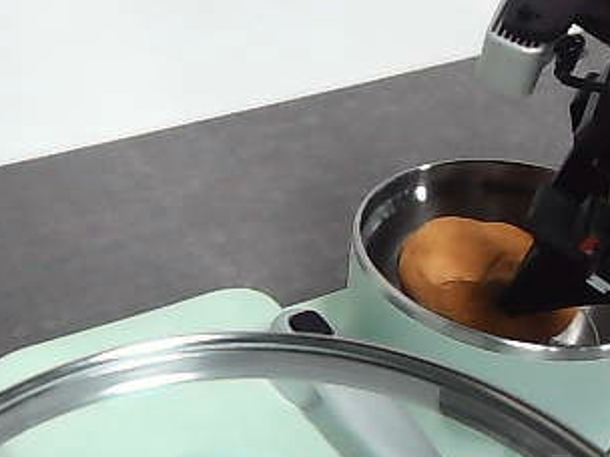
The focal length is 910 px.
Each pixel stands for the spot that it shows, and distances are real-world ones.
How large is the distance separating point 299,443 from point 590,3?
21.4cm

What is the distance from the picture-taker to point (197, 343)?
0.598 ft

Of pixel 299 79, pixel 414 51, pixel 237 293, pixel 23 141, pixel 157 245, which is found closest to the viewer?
pixel 237 293

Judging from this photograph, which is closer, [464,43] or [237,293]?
[237,293]

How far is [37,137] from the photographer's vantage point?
74.9 centimetres

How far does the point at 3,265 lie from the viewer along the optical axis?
63.8 cm

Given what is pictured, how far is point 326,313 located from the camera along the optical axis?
0.481 m

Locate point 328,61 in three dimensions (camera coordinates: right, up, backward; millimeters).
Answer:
(20, 155, -872)

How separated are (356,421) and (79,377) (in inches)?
8.73

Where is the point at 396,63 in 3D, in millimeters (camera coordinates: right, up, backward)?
(88, 160, -920)

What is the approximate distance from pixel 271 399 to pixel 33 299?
0.256 meters

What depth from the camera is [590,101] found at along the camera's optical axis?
16.12 inches

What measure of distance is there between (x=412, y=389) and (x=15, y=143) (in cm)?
62.5

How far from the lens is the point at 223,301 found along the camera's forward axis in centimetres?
49.5

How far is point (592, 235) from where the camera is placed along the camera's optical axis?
1.359 ft

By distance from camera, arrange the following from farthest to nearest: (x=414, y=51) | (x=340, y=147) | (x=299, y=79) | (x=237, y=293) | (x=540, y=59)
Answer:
(x=414, y=51)
(x=299, y=79)
(x=340, y=147)
(x=237, y=293)
(x=540, y=59)

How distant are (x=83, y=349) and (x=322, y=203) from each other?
318 mm

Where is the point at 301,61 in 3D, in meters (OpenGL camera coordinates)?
(-0.004, 0.152, -0.856)

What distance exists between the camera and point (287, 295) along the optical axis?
0.633 m

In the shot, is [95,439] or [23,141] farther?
[23,141]

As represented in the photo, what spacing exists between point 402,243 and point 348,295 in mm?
44

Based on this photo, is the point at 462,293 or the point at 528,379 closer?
the point at 528,379

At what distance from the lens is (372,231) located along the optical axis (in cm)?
47.7
